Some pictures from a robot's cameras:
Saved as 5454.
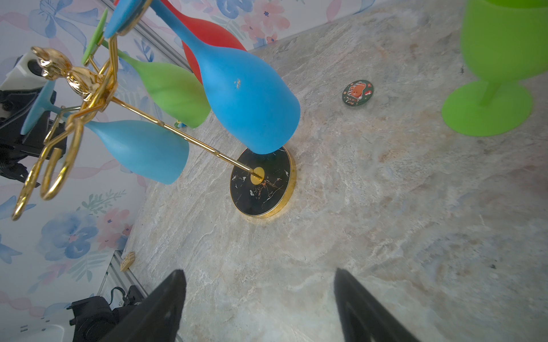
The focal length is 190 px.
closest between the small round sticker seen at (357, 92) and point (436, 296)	point (436, 296)
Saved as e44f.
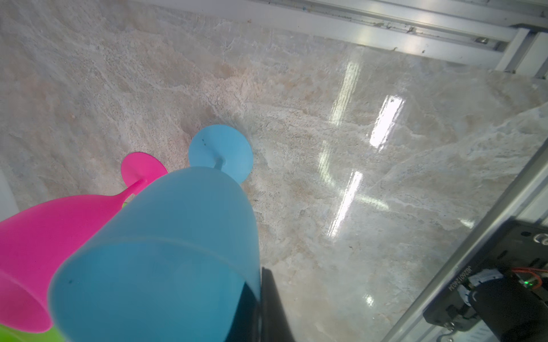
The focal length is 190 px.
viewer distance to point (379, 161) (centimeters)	23
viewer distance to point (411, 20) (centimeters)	19
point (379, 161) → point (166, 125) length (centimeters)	27
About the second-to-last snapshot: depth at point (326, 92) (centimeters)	38
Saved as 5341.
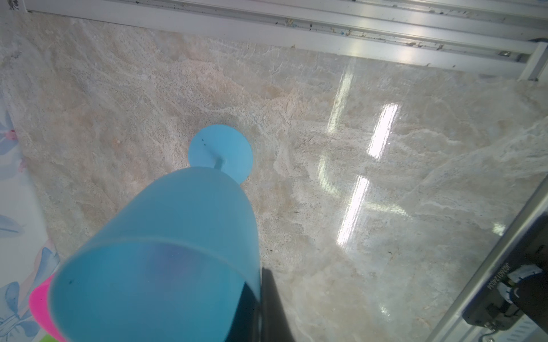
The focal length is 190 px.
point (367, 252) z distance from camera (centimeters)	30
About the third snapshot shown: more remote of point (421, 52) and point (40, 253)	point (40, 253)
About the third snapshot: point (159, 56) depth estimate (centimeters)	22
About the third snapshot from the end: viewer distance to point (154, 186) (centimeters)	68
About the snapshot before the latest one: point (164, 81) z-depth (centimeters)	22
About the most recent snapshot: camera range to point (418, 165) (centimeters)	24
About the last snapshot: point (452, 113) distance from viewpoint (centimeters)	22
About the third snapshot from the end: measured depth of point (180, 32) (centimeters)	15
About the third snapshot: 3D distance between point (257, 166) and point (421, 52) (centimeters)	22
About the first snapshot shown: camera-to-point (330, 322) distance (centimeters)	26
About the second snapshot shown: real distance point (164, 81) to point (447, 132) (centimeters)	32
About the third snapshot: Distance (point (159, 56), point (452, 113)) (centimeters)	34
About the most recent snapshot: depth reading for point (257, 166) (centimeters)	26
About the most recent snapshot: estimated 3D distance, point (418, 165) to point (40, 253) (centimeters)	64
